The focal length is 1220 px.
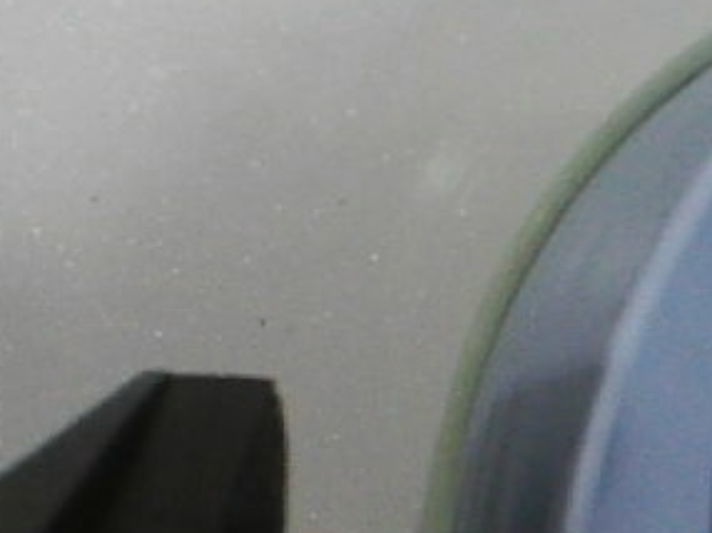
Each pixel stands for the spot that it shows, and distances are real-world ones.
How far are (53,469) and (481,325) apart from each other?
0.099m

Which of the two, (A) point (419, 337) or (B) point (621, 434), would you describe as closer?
(B) point (621, 434)

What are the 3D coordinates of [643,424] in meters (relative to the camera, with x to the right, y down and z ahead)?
(0.040, 0.022, 0.169)

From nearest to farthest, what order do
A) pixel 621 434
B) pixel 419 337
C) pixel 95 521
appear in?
pixel 95 521 < pixel 621 434 < pixel 419 337

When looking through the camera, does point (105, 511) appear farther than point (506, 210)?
No

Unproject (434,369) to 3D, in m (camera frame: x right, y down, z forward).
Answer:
(0.012, 0.016, 0.189)

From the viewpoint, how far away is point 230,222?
0.186m

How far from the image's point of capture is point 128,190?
0.185 m

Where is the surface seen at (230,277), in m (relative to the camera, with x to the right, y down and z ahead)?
(-0.019, 0.002, 0.187)

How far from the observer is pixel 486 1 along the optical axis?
183 mm

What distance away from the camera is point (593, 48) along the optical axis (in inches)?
7.27

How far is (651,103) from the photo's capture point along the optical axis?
182 mm

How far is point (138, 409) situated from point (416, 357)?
88 millimetres

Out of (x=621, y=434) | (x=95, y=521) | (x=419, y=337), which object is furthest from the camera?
(x=419, y=337)

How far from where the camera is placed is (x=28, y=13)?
0.182 metres

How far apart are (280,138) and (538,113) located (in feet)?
0.130

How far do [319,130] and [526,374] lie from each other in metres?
0.075

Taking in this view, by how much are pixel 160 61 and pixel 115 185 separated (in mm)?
19

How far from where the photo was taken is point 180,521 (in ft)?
0.308

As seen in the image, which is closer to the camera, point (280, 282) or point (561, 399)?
point (561, 399)

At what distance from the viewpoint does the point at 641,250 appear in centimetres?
10.8

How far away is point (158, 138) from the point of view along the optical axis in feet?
0.606

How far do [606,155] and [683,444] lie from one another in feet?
0.145
